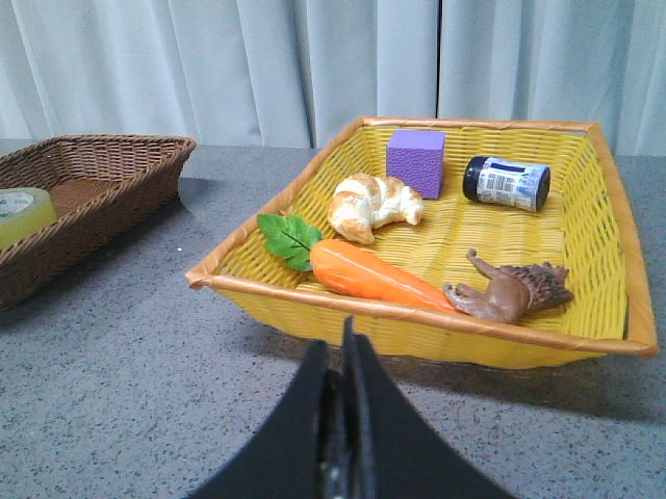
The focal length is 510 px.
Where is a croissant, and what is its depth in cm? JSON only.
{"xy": [368, 202], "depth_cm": 51.2}
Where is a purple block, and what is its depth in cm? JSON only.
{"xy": [414, 153], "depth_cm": 55.6}
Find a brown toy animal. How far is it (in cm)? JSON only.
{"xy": [518, 290], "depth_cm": 36.8}
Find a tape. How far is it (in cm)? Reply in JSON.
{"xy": [26, 207], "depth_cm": 50.3}
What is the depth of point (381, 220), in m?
0.52
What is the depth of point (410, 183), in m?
0.57
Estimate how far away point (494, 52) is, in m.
0.69
